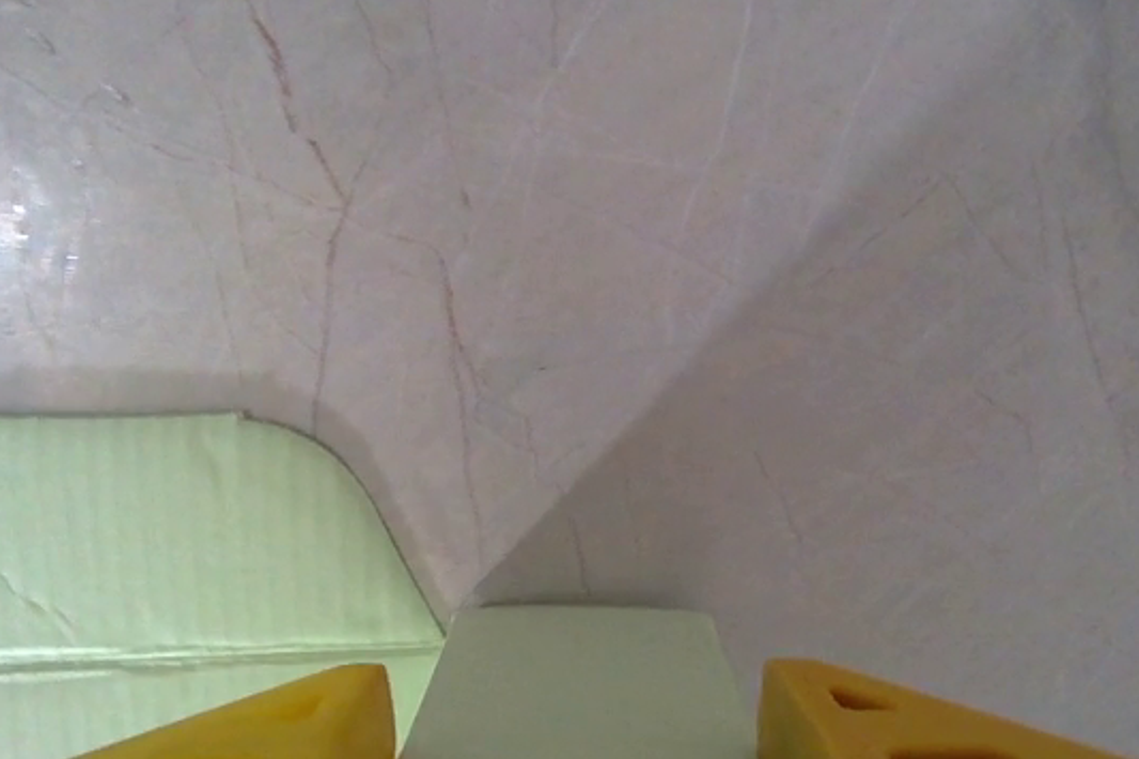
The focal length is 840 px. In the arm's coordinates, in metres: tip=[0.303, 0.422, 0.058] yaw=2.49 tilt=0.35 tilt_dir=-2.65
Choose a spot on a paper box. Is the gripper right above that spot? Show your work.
Paper box: pixel (571, 734)
Where the gripper would land: (574, 711)
Gap right in the picture ≈ -0.001 m
Gap up in the picture ≈ -0.002 m
Picture right, in the arm's axes = (cos(yaw), sin(yaw)) = (cos(2.49), sin(2.49)) = (-0.795, 0.606)
Picture up, in the arm's axes = (-sin(yaw), cos(yaw)) = (-0.606, -0.795)
Move = gap right * picture right + gap up * picture up = -0.001 * (-0.795, 0.606) + (-0.002) * (-0.606, -0.795) = (0.002, 0.001) m
New position = tip + move = (0.303, 0.422) + (0.002, 0.001) = (0.305, 0.423) m
Length of the move = sqrt(0.002^2 + 0.001^2) = 0.002 m
Lined up (within 0.02 m)? 0.002 < 0.02, so yes
